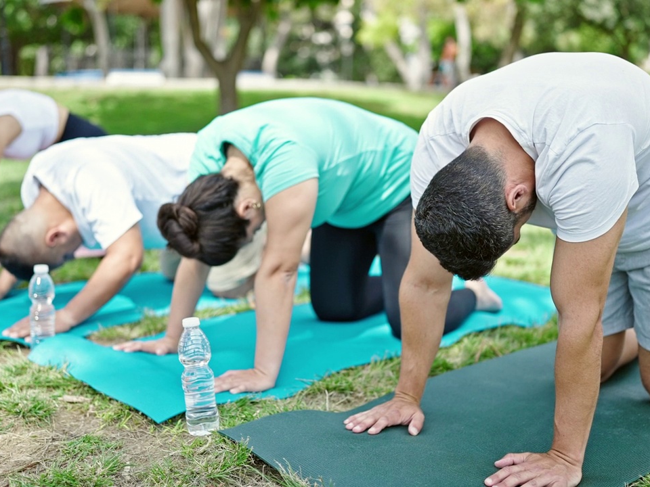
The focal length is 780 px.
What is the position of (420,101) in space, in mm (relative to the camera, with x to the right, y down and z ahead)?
(2047, -3070, 16852)

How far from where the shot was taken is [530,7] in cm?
1976

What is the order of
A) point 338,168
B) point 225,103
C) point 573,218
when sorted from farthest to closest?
point 225,103, point 338,168, point 573,218

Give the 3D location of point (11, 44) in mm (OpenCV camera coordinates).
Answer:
(-11518, -7310, 28415)

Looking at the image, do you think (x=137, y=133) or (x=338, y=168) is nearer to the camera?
(x=338, y=168)

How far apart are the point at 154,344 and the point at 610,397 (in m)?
1.95

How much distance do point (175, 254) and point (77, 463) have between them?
7.84 ft

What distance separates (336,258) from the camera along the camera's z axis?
13.3ft

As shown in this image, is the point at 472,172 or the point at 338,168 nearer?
the point at 472,172

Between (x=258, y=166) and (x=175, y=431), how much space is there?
104 cm

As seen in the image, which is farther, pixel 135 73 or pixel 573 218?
pixel 135 73

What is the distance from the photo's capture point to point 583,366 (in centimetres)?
216

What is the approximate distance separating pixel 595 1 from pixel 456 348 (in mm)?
20832

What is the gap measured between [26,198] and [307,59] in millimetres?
35637

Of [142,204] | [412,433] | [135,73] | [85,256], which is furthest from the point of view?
[135,73]

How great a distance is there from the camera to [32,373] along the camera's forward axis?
3.29 meters

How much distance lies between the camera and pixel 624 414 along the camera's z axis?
2.85 metres

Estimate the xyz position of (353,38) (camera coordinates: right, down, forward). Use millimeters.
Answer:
(1359, -9939, 37888)

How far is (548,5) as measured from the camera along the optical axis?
22.4 meters

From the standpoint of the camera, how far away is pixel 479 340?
3.81m

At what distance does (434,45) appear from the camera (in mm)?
37263

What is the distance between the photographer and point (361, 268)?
4092 mm

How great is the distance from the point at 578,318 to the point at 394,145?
1641mm
